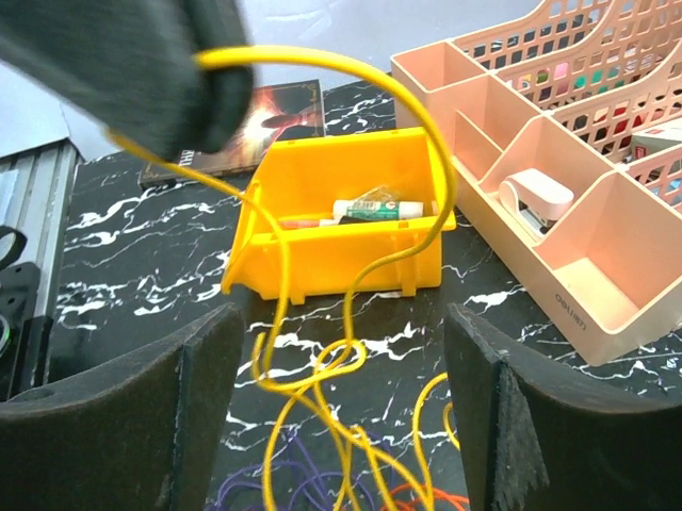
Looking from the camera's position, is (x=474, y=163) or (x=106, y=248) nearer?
(x=474, y=163)

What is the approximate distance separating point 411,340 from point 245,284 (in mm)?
136

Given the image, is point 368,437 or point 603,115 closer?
point 368,437

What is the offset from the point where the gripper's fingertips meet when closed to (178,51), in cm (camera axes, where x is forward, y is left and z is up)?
(-9.1, 2.0, 4.5)

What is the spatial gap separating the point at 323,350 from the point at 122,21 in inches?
11.92

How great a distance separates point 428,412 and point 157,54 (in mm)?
87

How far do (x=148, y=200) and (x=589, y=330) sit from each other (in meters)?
0.44

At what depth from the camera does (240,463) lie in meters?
0.10

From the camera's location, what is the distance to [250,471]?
11.0cm

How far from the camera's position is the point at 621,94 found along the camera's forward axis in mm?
366

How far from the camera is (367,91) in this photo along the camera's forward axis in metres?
0.59

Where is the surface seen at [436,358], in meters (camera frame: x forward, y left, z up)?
(0.093, -0.020, -0.021)

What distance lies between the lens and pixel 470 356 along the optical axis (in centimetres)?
9.4

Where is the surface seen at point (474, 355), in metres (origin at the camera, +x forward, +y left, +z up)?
(0.094, -0.028, -0.021)

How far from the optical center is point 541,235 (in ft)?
1.11

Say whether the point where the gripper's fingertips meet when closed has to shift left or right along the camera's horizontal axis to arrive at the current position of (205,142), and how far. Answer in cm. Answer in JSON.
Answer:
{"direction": "left", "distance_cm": 1.9}

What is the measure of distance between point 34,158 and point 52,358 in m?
0.34

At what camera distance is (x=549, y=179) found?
33.8 centimetres

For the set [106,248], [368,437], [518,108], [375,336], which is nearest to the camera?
[368,437]

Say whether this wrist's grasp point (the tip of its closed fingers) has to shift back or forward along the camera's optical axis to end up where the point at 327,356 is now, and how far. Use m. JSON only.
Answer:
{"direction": "forward", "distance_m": 0.193}

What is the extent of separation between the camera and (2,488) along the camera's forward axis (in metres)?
0.04

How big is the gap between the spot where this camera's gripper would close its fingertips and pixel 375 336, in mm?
203

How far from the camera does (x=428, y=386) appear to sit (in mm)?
102

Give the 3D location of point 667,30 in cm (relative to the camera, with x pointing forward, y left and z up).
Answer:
(45.6, -33.7, 23.2)

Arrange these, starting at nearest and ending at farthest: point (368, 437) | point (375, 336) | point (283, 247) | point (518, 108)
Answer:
point (368, 437), point (283, 247), point (375, 336), point (518, 108)

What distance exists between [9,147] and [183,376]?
65.0 cm

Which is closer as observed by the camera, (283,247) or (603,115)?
(283,247)
